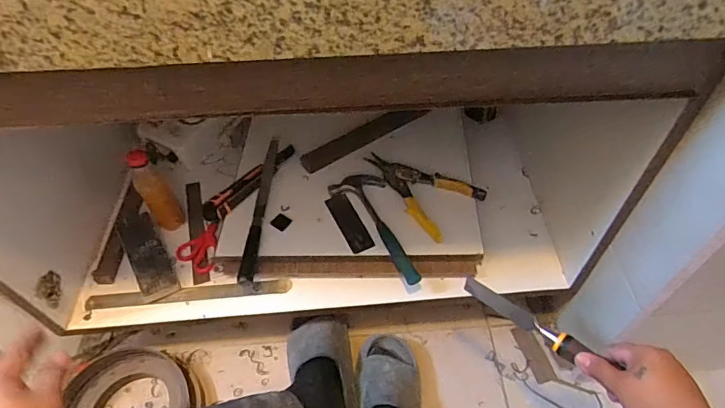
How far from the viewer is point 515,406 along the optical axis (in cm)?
79.0

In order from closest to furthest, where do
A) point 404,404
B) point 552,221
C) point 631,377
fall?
point 631,377, point 404,404, point 552,221

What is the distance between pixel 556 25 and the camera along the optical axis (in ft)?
1.188

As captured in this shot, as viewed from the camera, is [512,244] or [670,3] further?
[512,244]

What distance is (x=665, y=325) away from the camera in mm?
1074

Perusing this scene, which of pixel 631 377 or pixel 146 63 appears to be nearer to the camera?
pixel 146 63

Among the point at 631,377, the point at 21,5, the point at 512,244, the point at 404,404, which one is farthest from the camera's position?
the point at 512,244

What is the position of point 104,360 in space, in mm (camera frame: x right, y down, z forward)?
(-483, 296, 875)

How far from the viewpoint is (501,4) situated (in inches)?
13.64

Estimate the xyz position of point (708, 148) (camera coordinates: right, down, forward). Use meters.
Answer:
(0.363, -0.058, 0.458)

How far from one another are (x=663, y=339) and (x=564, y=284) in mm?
584

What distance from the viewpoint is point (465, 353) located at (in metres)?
0.859

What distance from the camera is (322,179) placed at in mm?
910

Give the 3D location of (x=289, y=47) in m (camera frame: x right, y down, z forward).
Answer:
(-0.057, -0.124, 0.367)

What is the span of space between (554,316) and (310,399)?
1.664 ft

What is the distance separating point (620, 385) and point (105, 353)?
874mm

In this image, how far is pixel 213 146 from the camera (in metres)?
1.025

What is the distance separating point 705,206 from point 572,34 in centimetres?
27.5

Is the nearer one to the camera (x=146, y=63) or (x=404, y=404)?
(x=146, y=63)

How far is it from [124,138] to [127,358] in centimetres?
43.0

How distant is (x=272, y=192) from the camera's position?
886mm

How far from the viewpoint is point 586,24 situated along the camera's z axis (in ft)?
1.188

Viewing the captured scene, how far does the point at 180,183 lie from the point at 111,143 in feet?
0.485
